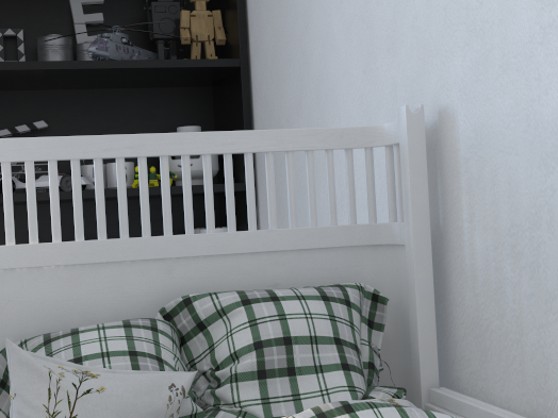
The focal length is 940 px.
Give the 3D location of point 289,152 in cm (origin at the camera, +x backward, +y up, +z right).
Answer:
(-138, 8, 1)

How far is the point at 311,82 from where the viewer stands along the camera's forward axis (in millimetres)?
1852

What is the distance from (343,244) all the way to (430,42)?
0.32m

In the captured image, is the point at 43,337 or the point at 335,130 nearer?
the point at 43,337

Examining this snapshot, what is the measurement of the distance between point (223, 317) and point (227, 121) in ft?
4.19

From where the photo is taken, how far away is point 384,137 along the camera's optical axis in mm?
1384

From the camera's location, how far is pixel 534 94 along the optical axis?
108cm

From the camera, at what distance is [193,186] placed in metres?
2.25

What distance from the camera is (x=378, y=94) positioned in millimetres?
1525

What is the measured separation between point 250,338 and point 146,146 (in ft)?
1.05

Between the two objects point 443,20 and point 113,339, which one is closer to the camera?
point 113,339

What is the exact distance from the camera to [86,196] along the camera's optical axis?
2180mm

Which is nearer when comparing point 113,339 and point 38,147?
point 113,339

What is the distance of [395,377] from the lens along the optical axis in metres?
1.39

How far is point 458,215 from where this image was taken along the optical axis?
4.19 ft

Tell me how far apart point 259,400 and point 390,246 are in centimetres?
35

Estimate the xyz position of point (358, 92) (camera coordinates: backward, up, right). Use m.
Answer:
(-1.61, 0.20, 0.13)

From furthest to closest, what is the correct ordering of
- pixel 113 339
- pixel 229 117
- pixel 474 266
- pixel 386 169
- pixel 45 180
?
pixel 229 117 > pixel 45 180 > pixel 386 169 > pixel 474 266 > pixel 113 339

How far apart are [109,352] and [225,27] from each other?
143cm

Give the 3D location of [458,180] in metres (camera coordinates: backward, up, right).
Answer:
(-1.27, 0.04, 0.24)

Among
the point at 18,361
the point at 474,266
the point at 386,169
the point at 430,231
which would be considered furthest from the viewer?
the point at 386,169

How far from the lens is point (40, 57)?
2387 mm

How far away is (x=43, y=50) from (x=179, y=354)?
4.53ft
